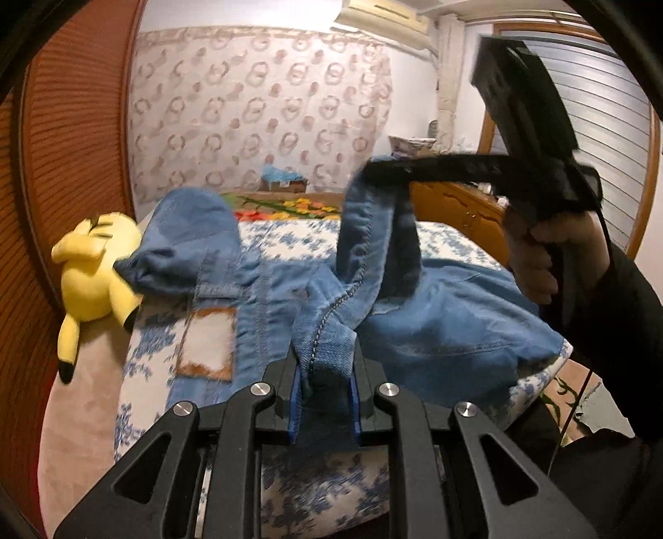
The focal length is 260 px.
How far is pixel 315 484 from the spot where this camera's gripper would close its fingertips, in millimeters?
115

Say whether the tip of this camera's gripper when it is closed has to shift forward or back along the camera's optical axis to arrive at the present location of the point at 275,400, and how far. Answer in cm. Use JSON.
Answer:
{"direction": "back", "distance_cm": 5.7}

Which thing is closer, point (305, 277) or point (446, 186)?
point (305, 277)

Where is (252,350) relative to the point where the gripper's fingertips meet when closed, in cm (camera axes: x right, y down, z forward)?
(-6.2, 2.5, 7.8)

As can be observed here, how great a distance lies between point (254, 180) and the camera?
1927 millimetres

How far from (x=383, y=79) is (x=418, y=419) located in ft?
7.985

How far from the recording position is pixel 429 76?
171.3 cm

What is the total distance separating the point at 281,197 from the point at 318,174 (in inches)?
31.62

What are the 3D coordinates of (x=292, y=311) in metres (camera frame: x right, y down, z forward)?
(-0.031, 0.030, 0.243)

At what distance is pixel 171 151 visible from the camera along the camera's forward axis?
60.97 inches

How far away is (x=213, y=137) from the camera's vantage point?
5.303 ft

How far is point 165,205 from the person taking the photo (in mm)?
366

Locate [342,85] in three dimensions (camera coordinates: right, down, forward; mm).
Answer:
(144, -1583, 1657)

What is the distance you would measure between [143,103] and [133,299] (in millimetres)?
1889

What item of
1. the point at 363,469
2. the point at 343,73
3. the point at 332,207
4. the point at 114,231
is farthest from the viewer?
the point at 343,73

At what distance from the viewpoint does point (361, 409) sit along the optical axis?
0.234ft

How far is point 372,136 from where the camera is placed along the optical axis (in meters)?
1.967

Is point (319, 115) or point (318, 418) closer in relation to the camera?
point (318, 418)

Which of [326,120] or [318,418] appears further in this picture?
[326,120]

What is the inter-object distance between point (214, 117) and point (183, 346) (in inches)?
78.24

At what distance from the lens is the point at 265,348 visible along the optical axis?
0.212 m

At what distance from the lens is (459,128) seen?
1.706 m

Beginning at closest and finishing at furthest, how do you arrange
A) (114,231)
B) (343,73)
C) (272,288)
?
(272,288), (114,231), (343,73)

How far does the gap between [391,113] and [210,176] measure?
164.5 centimetres

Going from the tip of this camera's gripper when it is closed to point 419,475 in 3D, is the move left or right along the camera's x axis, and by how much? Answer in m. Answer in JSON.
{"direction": "right", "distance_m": 0.022}

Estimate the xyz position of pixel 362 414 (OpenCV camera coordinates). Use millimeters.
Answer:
(11, 41, 70)

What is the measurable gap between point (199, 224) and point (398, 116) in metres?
2.265
